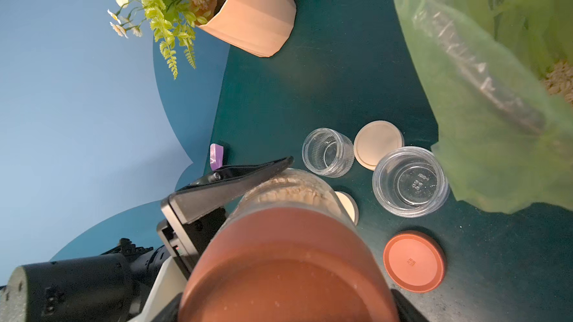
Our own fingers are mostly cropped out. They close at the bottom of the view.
### How far to the left or right of where the gripper is pointing is the beige lid at (380, 139)? Give it in meters.
0.167 meters right.

### How far is the beige lid at (380, 139) in front of your fingers, counting only the direction they point? Give it in meters.
~0.301 meters.

